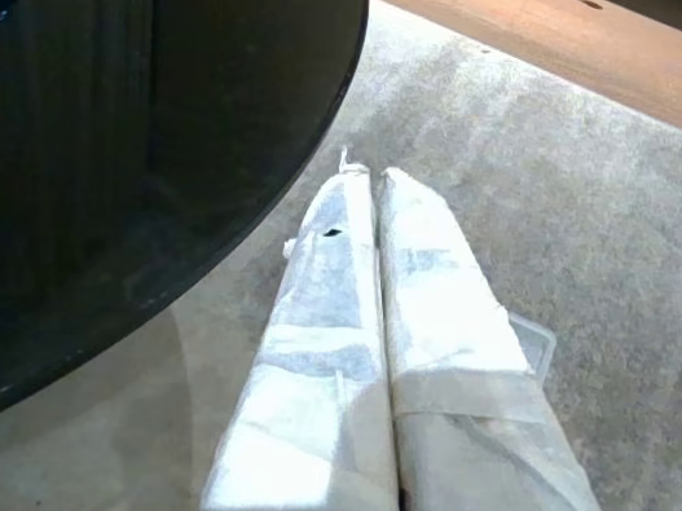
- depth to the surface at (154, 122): 46 cm
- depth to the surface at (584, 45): 145 cm
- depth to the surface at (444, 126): 122 cm
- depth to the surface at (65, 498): 75 cm
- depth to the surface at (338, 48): 53 cm
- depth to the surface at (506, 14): 147 cm
